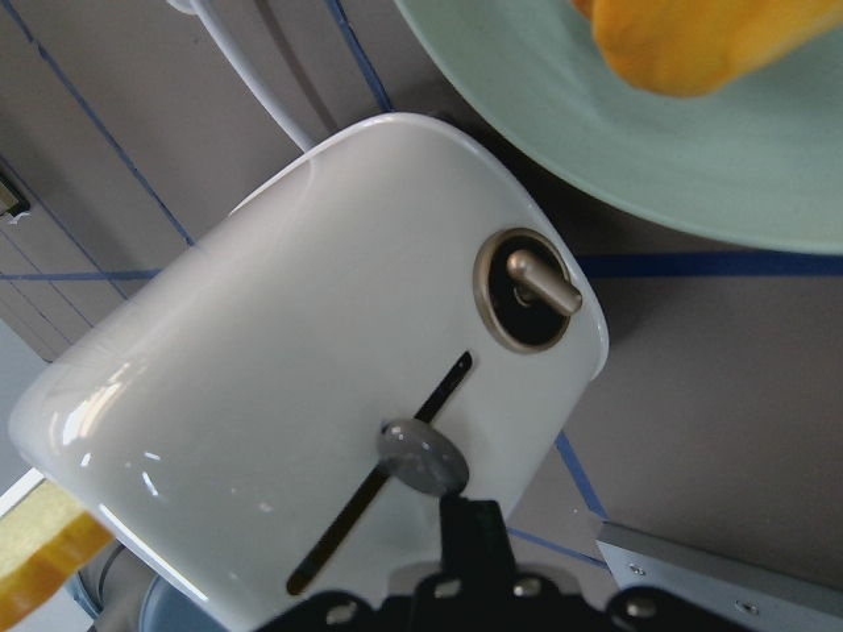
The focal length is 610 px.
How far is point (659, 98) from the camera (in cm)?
15.7
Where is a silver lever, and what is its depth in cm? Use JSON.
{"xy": [528, 270], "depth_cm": 18.7}
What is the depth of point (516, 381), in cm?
18.9
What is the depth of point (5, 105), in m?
0.45
